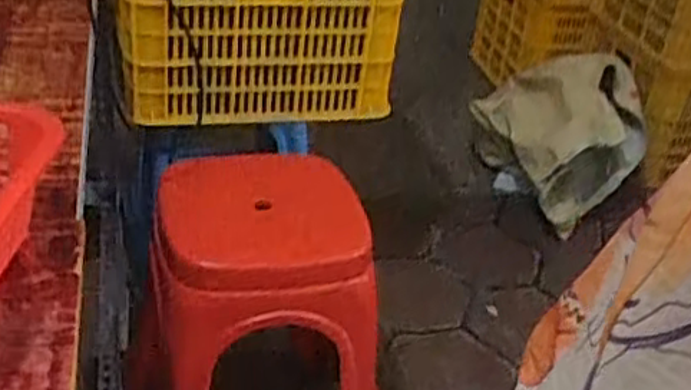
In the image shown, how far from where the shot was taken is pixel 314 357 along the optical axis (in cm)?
111.6

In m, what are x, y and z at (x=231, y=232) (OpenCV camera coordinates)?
(-0.135, 0.045, 1.051)

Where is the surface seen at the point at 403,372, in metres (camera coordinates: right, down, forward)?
(0.090, 0.275, 1.385)

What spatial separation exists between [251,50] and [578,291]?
3.053ft

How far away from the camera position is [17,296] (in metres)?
0.59

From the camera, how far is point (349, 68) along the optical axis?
121.5 centimetres

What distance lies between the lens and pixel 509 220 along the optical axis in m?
1.74

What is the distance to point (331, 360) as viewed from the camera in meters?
1.12

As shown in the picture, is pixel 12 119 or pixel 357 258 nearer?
pixel 12 119

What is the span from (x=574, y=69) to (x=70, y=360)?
142.5 centimetres

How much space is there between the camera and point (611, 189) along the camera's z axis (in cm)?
184.2

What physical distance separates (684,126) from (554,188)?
35.3 centimetres

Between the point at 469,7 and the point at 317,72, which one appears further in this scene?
the point at 469,7

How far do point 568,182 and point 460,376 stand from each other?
520mm

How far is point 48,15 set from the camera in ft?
3.15

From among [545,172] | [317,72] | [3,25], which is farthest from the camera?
[545,172]

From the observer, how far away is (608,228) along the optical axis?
6.199 ft

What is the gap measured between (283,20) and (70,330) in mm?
690

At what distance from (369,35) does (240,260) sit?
0.38 m

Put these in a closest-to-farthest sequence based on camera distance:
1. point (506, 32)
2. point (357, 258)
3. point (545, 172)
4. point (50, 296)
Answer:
point (50, 296) < point (357, 258) < point (545, 172) < point (506, 32)

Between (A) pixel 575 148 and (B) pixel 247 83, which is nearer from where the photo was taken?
(B) pixel 247 83

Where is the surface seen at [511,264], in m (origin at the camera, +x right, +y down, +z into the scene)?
(0.323, 0.136, 1.753)

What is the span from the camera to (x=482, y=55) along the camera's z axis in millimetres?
2444
